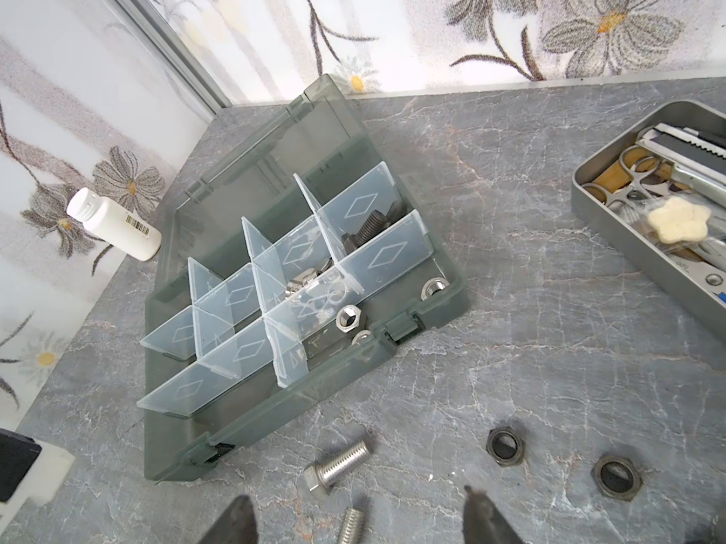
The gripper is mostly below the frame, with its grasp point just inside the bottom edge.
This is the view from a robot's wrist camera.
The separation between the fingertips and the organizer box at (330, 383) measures 19.3 centimeters.
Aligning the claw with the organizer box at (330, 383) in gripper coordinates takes 1.7 centimeters to the left and 9.1 centimeters down.
